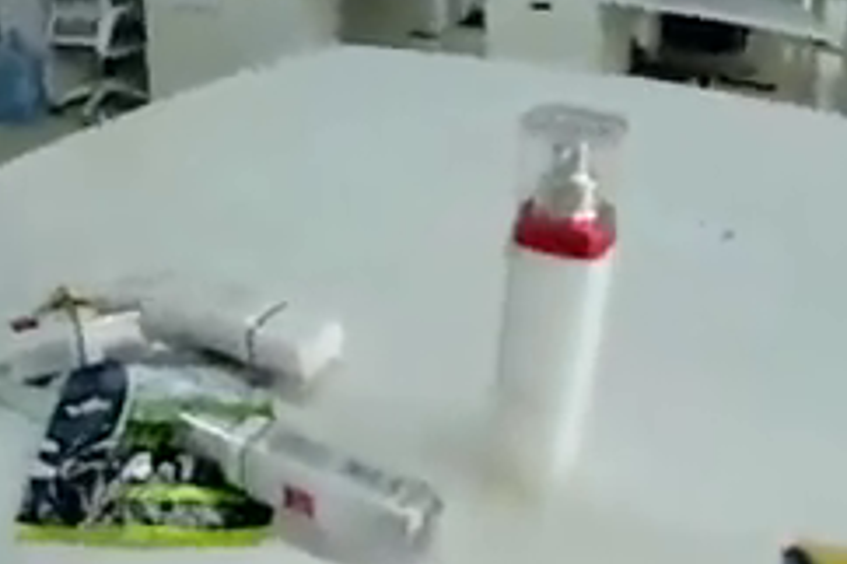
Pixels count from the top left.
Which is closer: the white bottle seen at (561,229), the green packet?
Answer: the white bottle
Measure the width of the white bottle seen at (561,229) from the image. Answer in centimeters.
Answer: 4.1 centimetres
